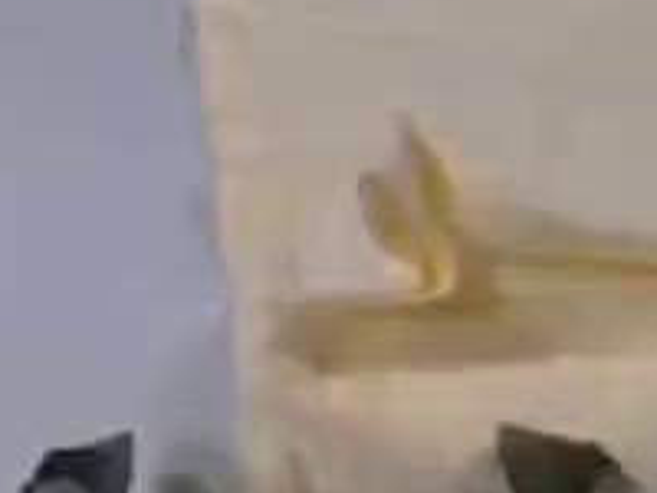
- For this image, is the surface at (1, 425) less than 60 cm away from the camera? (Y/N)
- Y
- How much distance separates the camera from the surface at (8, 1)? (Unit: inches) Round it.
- around 19 in
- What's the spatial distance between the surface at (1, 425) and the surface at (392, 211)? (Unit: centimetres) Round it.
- around 12 cm
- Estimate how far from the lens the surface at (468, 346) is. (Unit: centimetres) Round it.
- around 27 cm
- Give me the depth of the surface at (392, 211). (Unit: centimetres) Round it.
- around 32 cm
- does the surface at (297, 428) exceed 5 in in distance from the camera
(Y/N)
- Y
